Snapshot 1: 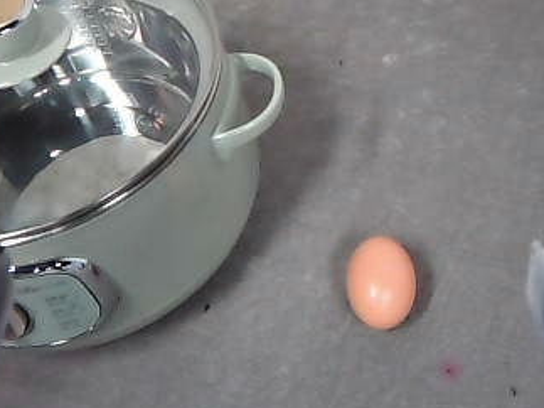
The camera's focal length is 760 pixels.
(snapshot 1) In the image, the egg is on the right.
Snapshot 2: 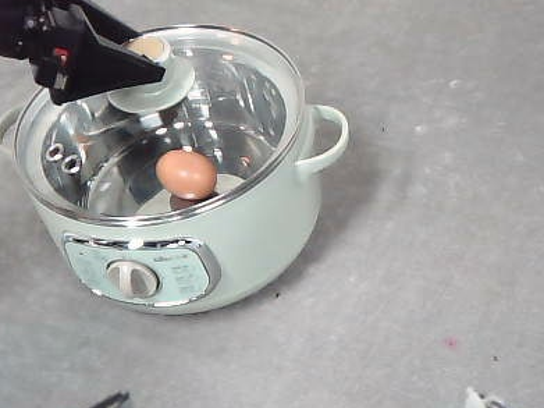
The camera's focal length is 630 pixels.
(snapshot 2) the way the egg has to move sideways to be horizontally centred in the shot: right.
